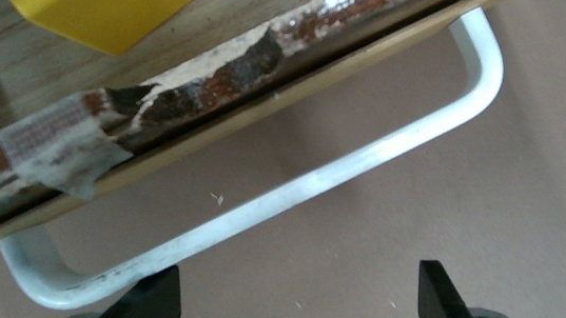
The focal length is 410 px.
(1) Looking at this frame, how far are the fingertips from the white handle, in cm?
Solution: Distance is 9.0 cm.
